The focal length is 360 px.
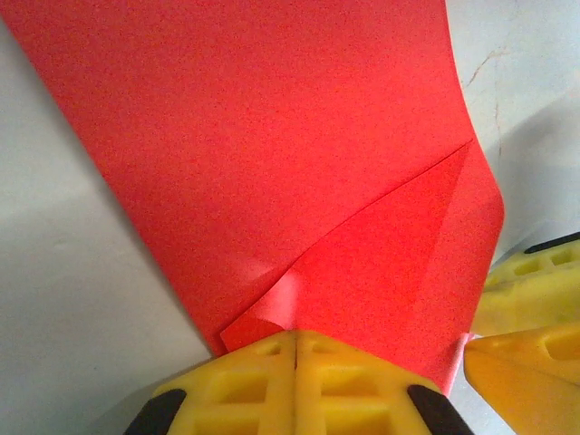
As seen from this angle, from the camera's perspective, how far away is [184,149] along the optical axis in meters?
0.07

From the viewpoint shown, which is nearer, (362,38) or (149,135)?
(149,135)

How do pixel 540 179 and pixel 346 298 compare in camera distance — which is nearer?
pixel 346 298

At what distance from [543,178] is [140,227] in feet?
0.56

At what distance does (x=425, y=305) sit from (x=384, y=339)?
0.02 m

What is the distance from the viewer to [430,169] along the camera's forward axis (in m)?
0.11

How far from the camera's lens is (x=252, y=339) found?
0.08 meters

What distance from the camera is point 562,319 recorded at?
0.13 meters

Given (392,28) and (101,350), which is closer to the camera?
(101,350)

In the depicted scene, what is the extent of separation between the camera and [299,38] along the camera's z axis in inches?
2.96

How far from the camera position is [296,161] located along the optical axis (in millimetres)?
81

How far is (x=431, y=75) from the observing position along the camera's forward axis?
0.332 feet

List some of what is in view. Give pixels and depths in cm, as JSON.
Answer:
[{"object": "red paper sheet", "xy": [273, 136], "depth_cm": 7.7}]

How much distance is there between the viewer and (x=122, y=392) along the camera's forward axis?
0.07 meters

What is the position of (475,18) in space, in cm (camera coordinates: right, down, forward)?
(5.6, -6.0, 10.6)

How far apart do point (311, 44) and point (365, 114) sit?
0.90 inches

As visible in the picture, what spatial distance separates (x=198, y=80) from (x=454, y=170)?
3.44 inches

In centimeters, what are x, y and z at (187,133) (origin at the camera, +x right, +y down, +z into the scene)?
(-1.9, -1.6, 6.7)
